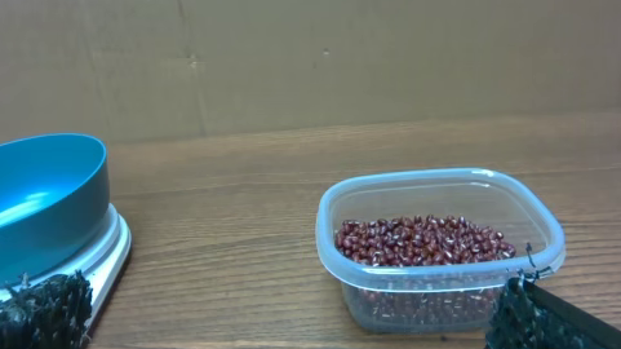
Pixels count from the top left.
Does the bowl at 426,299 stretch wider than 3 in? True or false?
True
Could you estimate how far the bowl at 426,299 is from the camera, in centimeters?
26.4
